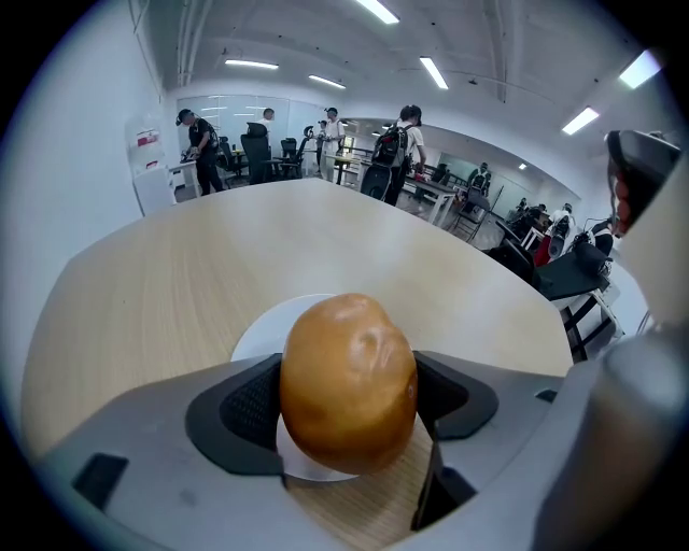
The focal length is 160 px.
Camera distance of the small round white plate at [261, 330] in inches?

5.1 inches

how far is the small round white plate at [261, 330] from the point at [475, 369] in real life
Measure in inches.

6.2 inches

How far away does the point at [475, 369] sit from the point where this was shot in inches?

2.6 inches

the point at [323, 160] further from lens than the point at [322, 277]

yep

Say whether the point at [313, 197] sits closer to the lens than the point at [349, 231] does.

nope

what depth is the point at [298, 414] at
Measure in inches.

2.8 inches

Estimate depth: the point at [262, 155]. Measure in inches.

58.2 inches

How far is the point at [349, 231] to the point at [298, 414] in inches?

11.7 inches

